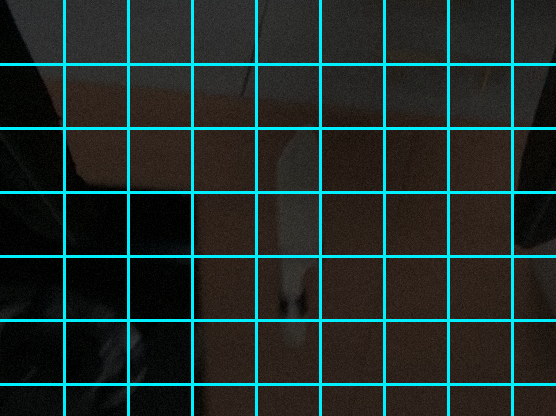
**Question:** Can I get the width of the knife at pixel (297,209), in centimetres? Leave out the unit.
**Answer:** 4.2

